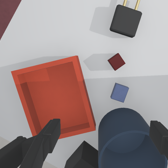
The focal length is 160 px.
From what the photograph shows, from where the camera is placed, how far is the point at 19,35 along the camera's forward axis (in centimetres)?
27.0

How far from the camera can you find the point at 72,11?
257 millimetres

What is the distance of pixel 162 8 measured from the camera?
24.3 centimetres

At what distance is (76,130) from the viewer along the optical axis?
10.29 inches

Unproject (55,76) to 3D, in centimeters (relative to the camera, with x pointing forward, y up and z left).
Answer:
(27.3, 1.2, 4.6)

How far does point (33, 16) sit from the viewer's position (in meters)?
0.26

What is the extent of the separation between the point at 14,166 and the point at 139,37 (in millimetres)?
234

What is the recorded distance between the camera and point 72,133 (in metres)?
0.26

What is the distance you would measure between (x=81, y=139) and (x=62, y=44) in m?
0.17

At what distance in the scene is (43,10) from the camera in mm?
261

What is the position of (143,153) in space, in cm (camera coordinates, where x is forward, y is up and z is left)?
(25.5, -11.5, -9.8)

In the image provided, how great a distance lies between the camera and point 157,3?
0.24m

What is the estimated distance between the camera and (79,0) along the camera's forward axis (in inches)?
9.98

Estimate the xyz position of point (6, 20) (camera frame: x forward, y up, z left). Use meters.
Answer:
(1.195, 0.445, 0.533)
